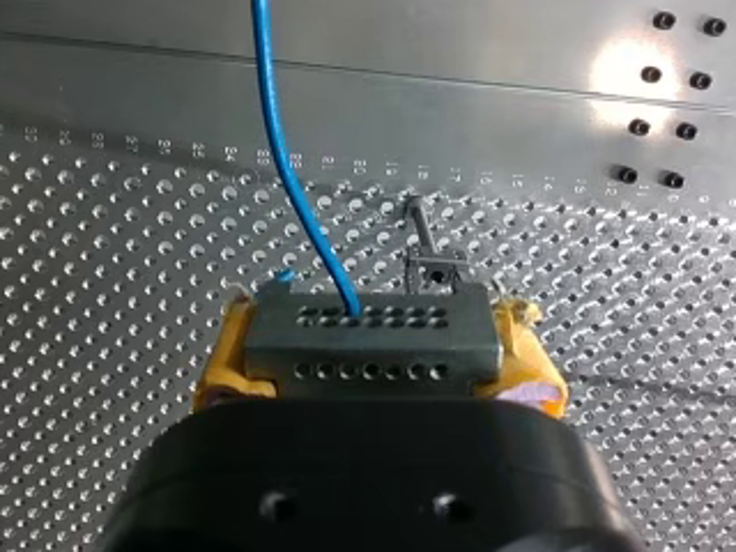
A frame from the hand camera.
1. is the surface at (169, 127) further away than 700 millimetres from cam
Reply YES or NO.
NO.
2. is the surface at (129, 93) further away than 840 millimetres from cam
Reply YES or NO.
NO.
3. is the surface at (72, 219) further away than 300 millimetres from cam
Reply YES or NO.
YES.
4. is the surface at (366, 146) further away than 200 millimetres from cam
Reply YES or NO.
YES.
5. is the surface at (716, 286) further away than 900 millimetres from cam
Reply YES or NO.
NO.
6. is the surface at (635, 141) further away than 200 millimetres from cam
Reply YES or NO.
YES.
